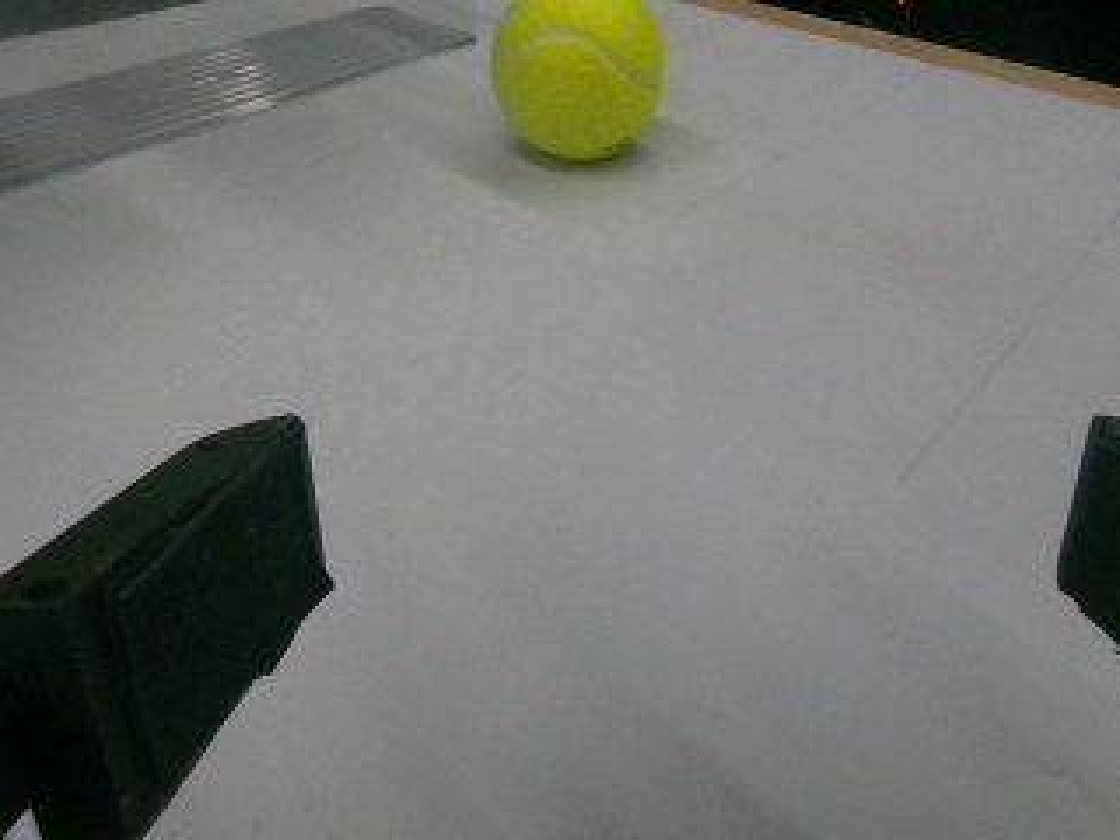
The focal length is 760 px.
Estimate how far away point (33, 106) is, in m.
0.34
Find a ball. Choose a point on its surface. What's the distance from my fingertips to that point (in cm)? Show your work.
Where the fingertips would meet: pixel (685, 463), depth ~ 11.2 cm
Ball: pixel (579, 75), depth ~ 26.5 cm
Forward = object depth - fingertip depth = 26.5 - 11.2 = 15.3 cm
Right of the fingertips ~ -2.5 cm
Down from the fingertips ~ -12.7 cm
Total distance = sqrt(forward**2 + right**2 + down**2) = sqrt(15.3**2 + (-2.5)**2 + (-12.7)**2) = 20.0 cm
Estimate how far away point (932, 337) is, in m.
0.22
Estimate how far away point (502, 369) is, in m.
0.21
